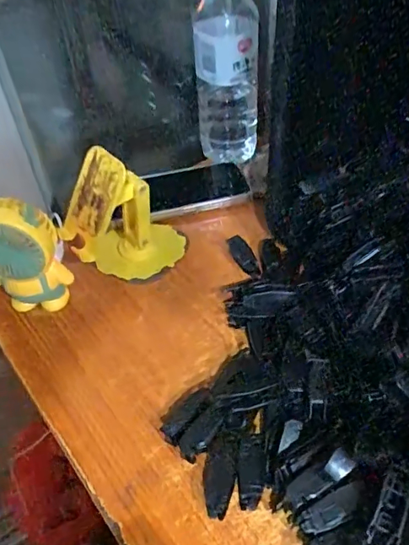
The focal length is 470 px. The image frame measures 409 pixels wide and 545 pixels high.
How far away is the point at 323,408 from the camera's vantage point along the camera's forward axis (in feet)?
1.034

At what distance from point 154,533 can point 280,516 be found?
0.082m

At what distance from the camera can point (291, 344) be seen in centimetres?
36.4

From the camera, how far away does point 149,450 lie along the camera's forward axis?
33.3 centimetres

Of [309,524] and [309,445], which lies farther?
[309,445]

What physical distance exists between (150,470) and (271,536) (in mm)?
94

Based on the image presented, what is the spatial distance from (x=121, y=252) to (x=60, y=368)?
148 mm

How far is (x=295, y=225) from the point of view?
45.4cm

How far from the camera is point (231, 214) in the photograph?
1.715 ft

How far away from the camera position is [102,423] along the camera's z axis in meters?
0.352

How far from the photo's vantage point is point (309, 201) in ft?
1.469

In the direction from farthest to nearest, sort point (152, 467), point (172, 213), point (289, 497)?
point (172, 213) > point (152, 467) > point (289, 497)

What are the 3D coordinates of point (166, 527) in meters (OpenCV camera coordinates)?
(-0.025, 0.166, 0.293)

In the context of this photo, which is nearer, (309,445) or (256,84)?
(309,445)

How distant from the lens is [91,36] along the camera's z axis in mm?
567

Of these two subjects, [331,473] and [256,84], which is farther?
[256,84]

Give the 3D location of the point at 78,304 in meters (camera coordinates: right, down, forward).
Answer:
(-0.119, 0.031, 0.451)

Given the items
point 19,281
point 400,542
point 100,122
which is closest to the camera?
point 400,542

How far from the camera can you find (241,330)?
407 millimetres

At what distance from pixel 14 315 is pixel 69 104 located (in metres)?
0.387

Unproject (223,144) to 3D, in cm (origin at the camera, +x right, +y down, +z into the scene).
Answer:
(2.4, -16.0, 61.3)

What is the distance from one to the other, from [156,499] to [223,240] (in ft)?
0.893

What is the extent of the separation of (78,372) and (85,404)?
3.4 centimetres
